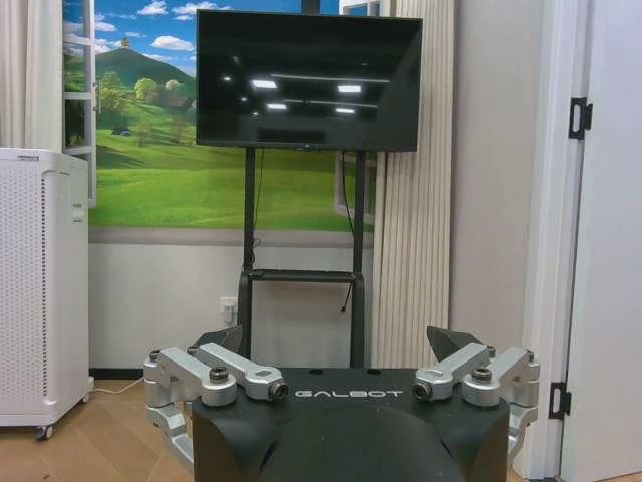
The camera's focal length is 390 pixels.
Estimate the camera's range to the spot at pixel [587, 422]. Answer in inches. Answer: about 50.2 inches
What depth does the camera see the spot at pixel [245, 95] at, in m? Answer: about 1.667 meters
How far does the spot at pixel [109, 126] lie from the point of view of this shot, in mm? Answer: about 1873 millimeters
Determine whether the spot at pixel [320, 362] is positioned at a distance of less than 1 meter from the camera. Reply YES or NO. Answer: NO
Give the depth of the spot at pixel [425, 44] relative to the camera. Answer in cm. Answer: about 180.5 centimeters
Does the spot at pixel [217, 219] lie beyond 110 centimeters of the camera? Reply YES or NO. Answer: YES
